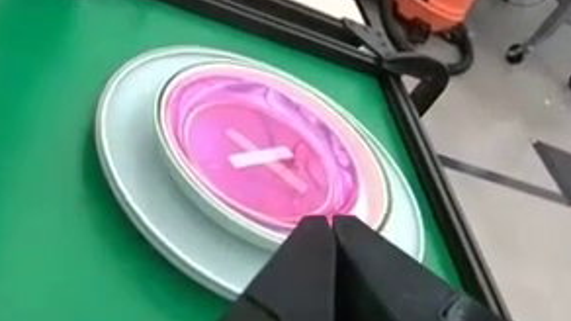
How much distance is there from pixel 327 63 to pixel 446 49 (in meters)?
2.634

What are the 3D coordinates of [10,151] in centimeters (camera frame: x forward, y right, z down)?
(39.0, -17.1, -0.6)

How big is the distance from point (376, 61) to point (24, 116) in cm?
40.4

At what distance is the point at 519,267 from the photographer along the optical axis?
2.170m

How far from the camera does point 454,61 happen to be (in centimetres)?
311.9

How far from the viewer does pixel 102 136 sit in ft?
1.336

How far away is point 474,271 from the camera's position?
1.726 feet

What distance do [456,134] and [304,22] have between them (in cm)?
203.1

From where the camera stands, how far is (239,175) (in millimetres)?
437

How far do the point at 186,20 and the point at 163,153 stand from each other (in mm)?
234

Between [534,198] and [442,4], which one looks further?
[442,4]

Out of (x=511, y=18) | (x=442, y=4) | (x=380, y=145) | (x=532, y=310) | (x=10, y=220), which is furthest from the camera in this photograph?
(x=511, y=18)

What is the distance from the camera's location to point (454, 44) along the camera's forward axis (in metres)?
3.284

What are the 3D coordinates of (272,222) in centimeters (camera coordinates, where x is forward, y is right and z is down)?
(40.5, -0.8, 3.9)

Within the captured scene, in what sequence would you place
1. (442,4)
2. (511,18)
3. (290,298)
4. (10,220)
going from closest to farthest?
(290,298)
(10,220)
(442,4)
(511,18)

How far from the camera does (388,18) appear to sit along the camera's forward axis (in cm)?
299.5

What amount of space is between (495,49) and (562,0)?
423 millimetres

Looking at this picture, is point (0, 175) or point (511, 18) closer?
point (0, 175)

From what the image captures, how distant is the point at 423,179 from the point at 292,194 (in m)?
0.199

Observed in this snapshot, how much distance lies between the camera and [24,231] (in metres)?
0.358

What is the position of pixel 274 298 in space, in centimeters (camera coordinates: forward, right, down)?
(7.4, -0.1, 1.6)

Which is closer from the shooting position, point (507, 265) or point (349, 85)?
point (349, 85)

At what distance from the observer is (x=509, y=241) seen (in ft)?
7.357
